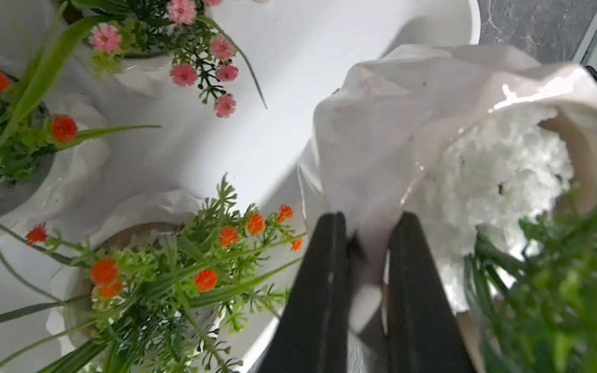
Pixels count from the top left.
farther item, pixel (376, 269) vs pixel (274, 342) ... pixel (376, 269)
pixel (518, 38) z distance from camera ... 36 centimeters
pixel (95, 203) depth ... 30 centimeters
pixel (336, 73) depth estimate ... 36 centimeters
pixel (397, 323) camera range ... 7 centimeters
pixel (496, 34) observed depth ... 35 centimeters
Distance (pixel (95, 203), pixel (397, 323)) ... 27 centimeters
